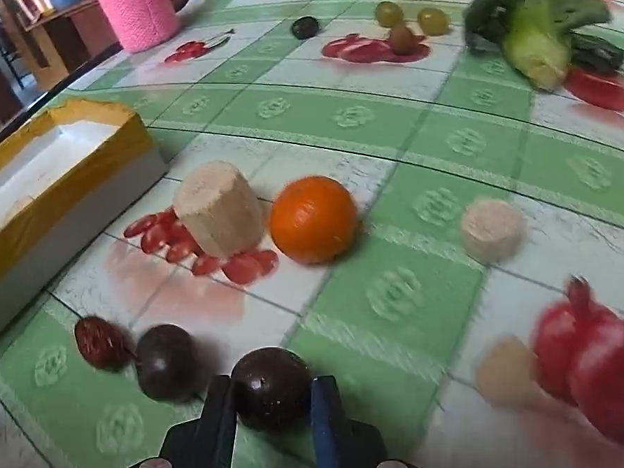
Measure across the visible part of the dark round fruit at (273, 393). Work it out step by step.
Real span ~ 2.7 cm
Endpoints: (266, 347), (280, 434)
Span in the image = sqrt((280 - 266)**2 + (434 - 347)**2) = 88 px
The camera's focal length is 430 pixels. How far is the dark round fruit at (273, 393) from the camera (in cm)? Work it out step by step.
Distance = focal length * real span / span in the image = 430 * 2.7 / 88 = 13.2 cm
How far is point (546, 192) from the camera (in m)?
0.163
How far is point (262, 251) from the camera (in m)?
0.187
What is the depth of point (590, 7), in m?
0.191
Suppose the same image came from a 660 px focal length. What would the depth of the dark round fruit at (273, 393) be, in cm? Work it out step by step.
Distance = focal length * real span / span in the image = 660 * 2.7 / 88 = 20.3 cm
